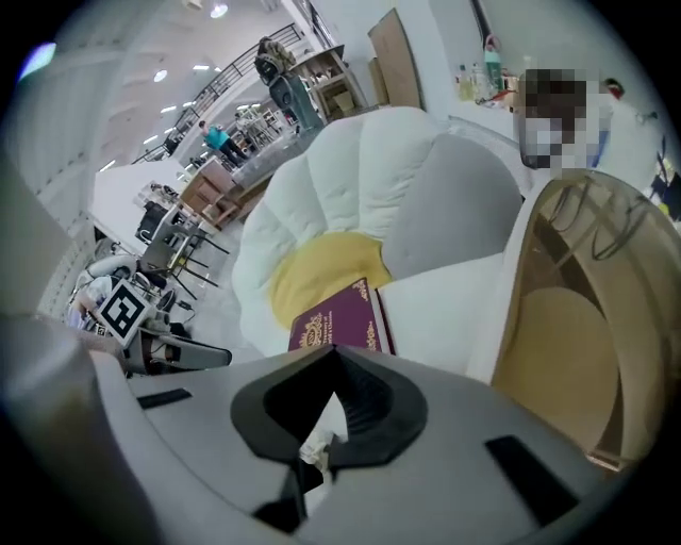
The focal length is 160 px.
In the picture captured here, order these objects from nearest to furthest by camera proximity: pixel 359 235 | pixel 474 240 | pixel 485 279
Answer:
pixel 485 279 → pixel 474 240 → pixel 359 235

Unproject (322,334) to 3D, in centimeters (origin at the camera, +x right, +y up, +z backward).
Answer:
(-2.7, -12.7, -28.2)

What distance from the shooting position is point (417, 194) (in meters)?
0.30

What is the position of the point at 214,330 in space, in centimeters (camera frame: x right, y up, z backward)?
(-89.7, -46.8, -95.2)

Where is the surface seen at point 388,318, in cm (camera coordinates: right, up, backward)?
(9.5, -9.7, -28.2)

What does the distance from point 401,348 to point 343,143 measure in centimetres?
56.3

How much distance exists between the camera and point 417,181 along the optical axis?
300mm

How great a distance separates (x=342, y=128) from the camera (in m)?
0.42

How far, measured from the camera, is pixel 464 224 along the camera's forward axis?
213 millimetres

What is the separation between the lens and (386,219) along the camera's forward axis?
1.363 feet

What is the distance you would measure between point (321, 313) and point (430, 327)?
201 millimetres

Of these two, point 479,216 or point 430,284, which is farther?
point 430,284

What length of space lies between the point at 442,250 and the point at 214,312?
4.801 ft

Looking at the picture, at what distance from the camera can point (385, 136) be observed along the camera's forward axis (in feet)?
1.09

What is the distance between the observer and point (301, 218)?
23.63 inches

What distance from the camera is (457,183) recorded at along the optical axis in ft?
0.73

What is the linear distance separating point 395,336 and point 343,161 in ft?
1.64

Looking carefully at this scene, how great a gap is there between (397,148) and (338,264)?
0.33 meters

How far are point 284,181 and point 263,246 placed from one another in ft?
0.90

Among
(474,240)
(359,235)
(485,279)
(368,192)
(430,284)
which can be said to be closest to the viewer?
(485,279)

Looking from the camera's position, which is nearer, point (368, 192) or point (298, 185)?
point (368, 192)

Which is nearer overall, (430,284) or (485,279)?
(485,279)

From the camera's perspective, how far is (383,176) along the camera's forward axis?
14.54 inches
